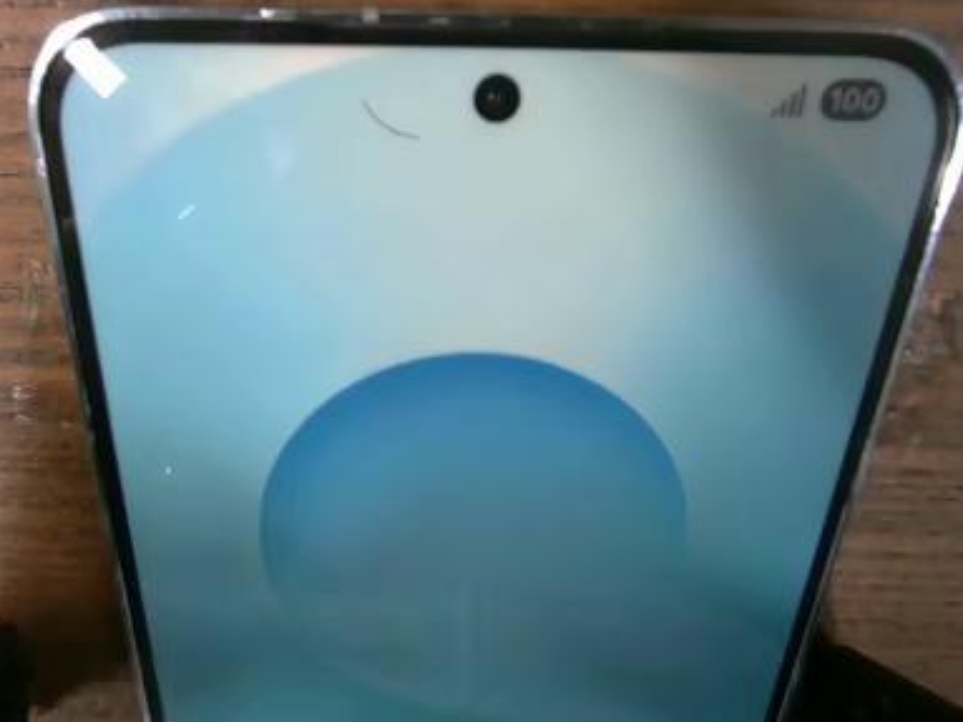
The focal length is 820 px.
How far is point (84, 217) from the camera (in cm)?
6.7
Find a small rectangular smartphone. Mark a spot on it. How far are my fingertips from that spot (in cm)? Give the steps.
Where the fingertips would meet: at (413, 681), depth ≈ 9.5 cm
Small rectangular smartphone: at (496, 262), depth ≈ 6.8 cm
Forward = object depth − fingertip depth = 6.8 − 9.5 = -2.7 cm
Right of the fingertips ≈ 0.7 cm
Down from the fingertips ≈ -4.4 cm
Straight-line distance = √(forward² + right² + down²) = √((-2.7)² + 0.7² + (-4.4)²) = 5.2 cm
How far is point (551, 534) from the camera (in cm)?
8.0
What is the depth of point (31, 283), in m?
0.076
